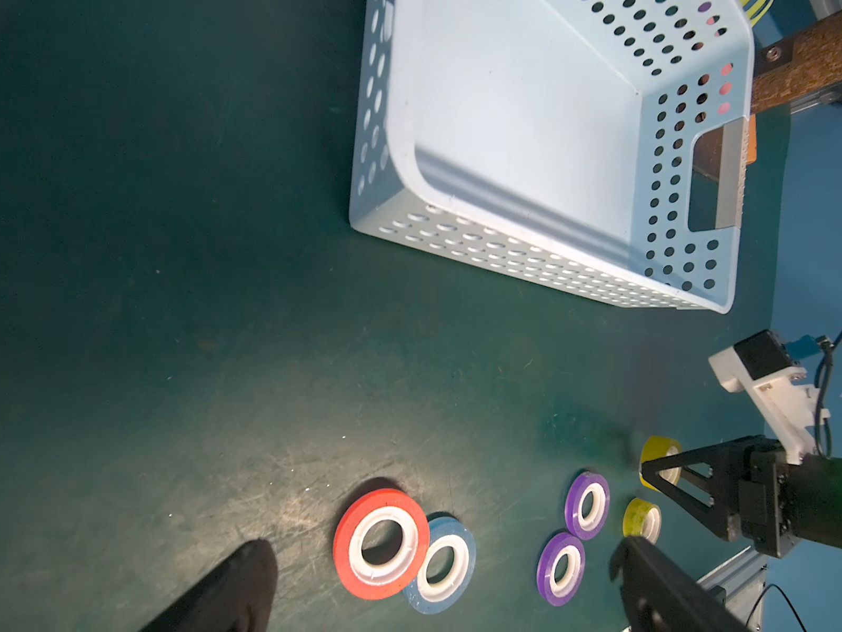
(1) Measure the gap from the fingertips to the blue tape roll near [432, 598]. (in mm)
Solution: Looks like 167 millimetres.
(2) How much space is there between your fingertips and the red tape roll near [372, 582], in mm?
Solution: About 135 millimetres.
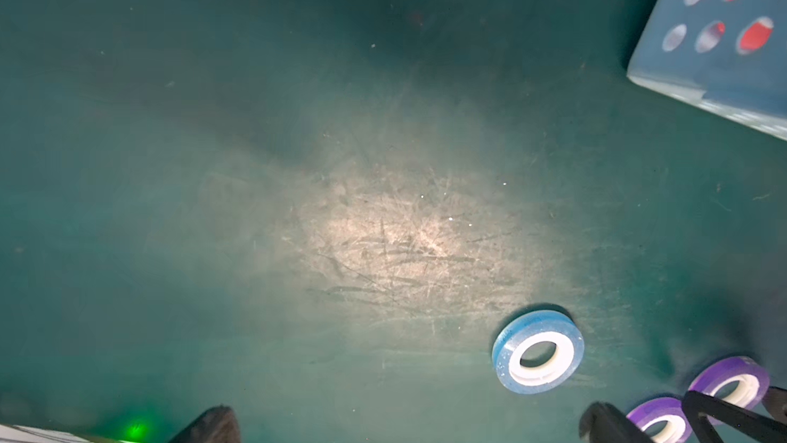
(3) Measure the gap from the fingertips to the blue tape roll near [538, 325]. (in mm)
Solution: Looks like 133 millimetres.
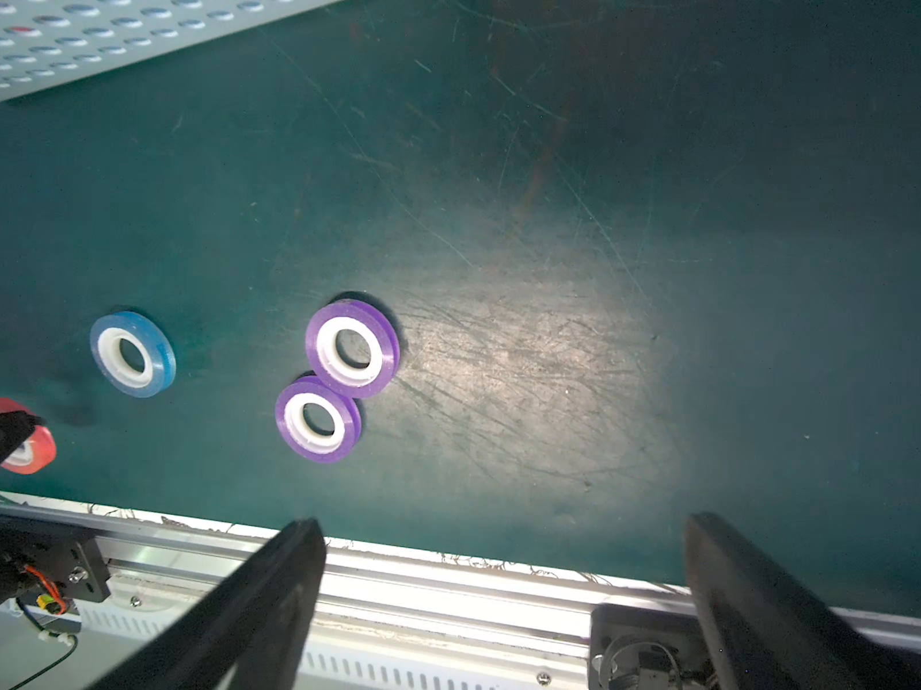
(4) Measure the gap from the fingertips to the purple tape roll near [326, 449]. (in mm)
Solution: Looks like 184 millimetres.
